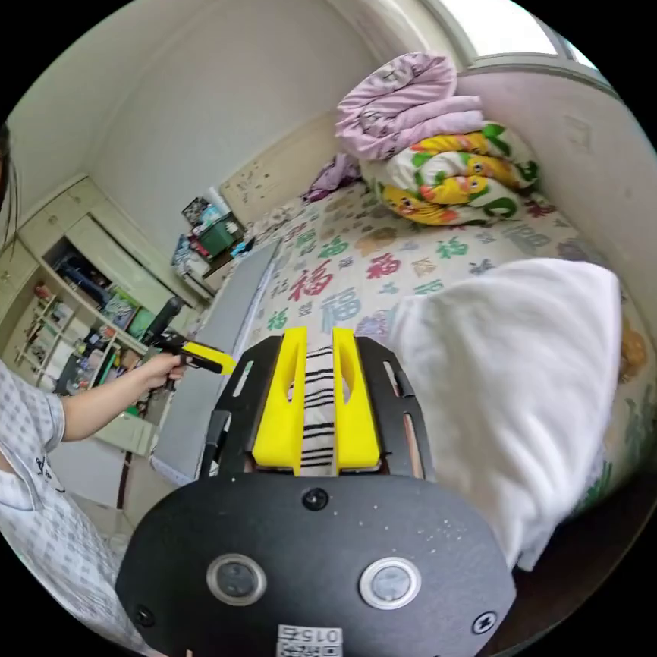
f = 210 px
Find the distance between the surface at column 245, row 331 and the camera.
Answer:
101.6 cm
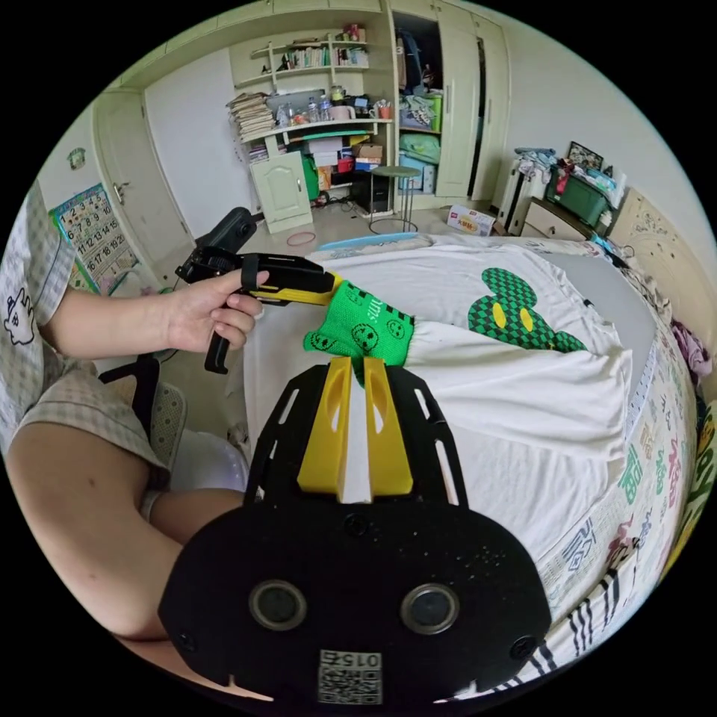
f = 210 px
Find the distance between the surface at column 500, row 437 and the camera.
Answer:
23.1 cm
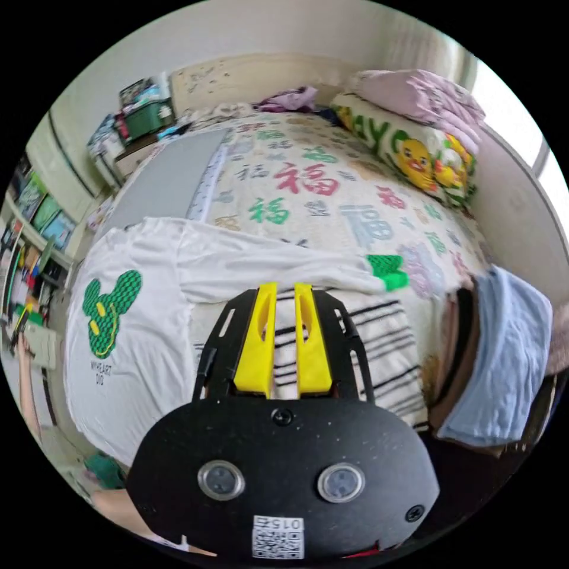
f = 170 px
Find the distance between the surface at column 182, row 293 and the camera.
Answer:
37.4 cm
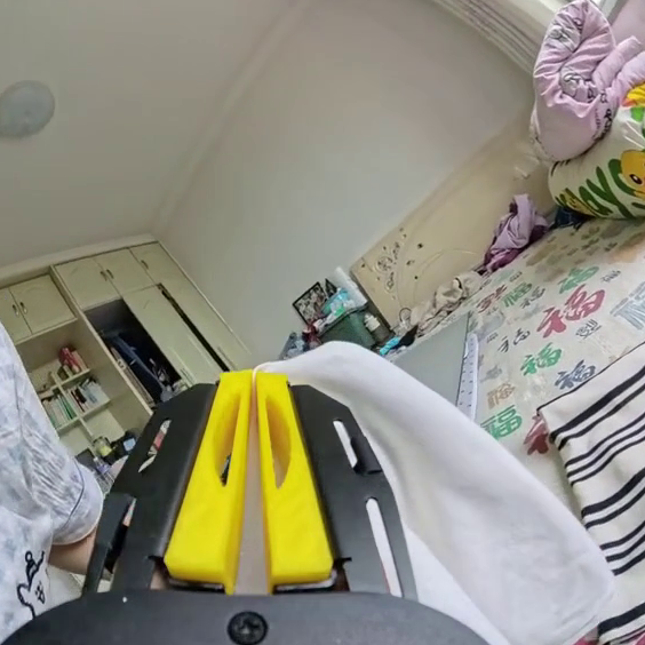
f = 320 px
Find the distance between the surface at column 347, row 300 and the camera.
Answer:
266.7 cm
